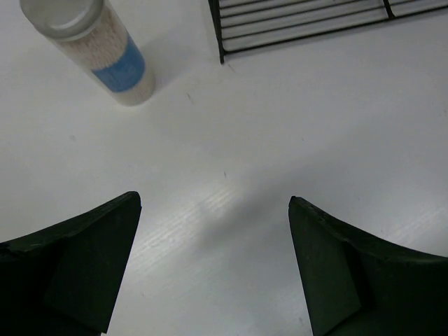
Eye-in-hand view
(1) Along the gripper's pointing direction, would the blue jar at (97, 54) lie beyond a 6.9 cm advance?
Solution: yes
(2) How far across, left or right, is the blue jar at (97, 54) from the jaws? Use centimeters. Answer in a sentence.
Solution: The side-to-side move that centers the gripper on the blue jar at (97, 54) is 10.4 cm left.
